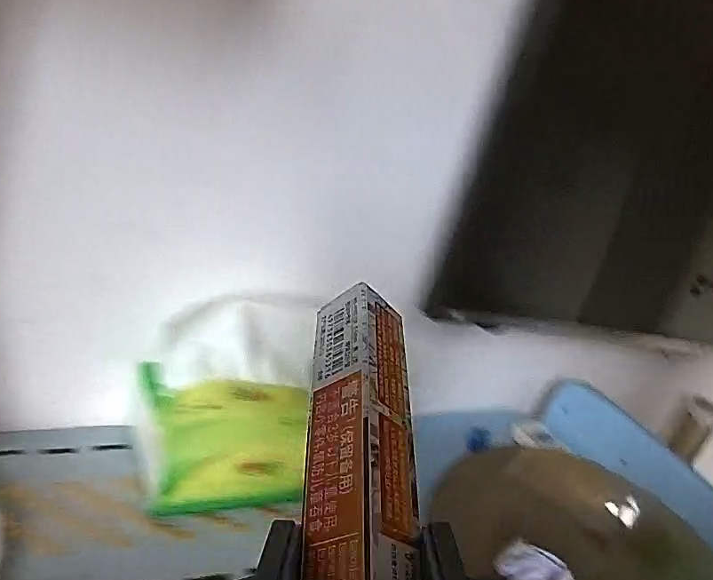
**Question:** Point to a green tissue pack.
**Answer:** x=225, y=457

